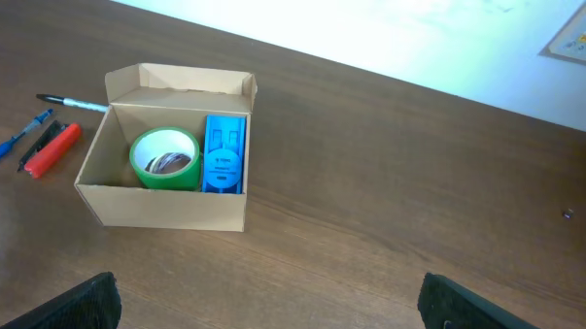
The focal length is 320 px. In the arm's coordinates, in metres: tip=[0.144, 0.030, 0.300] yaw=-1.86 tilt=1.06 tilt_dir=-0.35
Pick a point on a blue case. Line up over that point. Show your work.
Blue case: pixel (224, 144)
Spot straight below the gripper: below the image
Offset right in the image ≈ -0.041 m
Offset up in the image ≈ 0.261 m
Image right, in the arm's axes = (cos(yaw), sin(yaw)) = (cos(-1.86), sin(-1.86)) = (-0.285, -0.958)
Image up, in the arm's axes = (-sin(yaw), cos(yaw)) = (0.958, -0.285)
Move = offset right × image right + offset up × image up = -0.041 × (-0.285, -0.958) + 0.261 × (0.958, -0.285) = (0.262, -0.035) m
New position = tip + move = (0.144, 0.030) + (0.262, -0.035) = (0.406, -0.005) m
Length of the move = √(0.262² + (-0.035)²) = 0.264 m
Already lined up (within 0.02 m)? 0.264 ≥ 0.02, so no
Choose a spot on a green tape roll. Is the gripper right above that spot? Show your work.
Green tape roll: pixel (165, 141)
Spot straight below the gripper: below the image
Offset right in the image ≈ -0.123 m
Offset up in the image ≈ 0.268 m
Image right, in the arm's axes = (cos(yaw), sin(yaw)) = (cos(-1.86), sin(-1.86)) = (-0.285, -0.958)
Image up, in the arm's axes = (-sin(yaw), cos(yaw)) = (0.958, -0.285)
Move = offset right × image right + offset up × image up = -0.123 × (-0.285, -0.958) + 0.268 × (0.958, -0.285) = (0.292, 0.041) m
New position = tip + move = (0.144, 0.030) + (0.292, 0.041) = (0.436, 0.071) m
Length of the move = √(0.292² + 0.041²) = 0.295 m
Lined up (within 0.02 m)? 0.295 ≥ 0.02, so no
